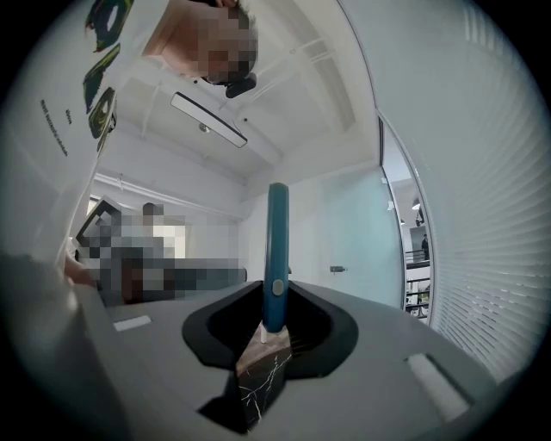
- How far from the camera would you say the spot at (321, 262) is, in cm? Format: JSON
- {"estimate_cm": 170}
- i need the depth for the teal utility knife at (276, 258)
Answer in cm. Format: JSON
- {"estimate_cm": 9}
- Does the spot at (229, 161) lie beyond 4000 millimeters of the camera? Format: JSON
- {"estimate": false}
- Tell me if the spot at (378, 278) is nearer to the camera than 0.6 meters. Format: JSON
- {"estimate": false}
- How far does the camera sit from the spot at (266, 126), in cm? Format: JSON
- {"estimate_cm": 218}
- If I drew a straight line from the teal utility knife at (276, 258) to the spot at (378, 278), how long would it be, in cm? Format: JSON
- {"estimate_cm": 182}
